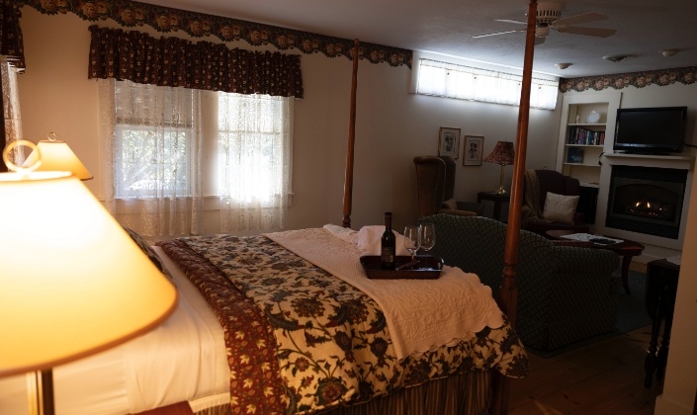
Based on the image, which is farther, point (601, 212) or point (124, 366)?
point (601, 212)

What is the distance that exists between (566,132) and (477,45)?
9.41 feet

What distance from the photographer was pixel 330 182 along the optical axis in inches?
213

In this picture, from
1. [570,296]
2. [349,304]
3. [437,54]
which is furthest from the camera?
[437,54]

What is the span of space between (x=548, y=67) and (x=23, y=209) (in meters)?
6.81

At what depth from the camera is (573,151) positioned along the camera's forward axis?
290 inches

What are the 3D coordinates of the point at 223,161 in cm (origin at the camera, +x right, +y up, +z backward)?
(-121, 45, -470)

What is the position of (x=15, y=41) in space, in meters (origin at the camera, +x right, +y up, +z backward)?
(-2.42, 1.21, -3.50)

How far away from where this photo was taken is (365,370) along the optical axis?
193 centimetres

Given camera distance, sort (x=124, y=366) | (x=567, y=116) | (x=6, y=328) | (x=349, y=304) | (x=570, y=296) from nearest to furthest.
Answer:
1. (x=6, y=328)
2. (x=124, y=366)
3. (x=349, y=304)
4. (x=570, y=296)
5. (x=567, y=116)

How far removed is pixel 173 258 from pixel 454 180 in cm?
415

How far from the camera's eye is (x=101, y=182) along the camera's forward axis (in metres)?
4.19

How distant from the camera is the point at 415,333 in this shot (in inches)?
80.7

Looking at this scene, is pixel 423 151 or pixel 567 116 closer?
pixel 423 151

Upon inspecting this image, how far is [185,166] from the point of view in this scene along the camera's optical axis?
450 centimetres

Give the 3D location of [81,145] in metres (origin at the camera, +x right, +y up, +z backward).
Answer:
(-2.26, 0.52, -4.09)

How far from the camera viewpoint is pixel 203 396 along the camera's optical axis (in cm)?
170

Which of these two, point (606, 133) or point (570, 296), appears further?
point (606, 133)

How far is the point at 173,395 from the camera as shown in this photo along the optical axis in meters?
1.64

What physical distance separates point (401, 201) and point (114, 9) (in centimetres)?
364

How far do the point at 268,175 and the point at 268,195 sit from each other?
8.0 inches

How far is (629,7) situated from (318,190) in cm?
326

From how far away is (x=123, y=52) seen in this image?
4027 mm
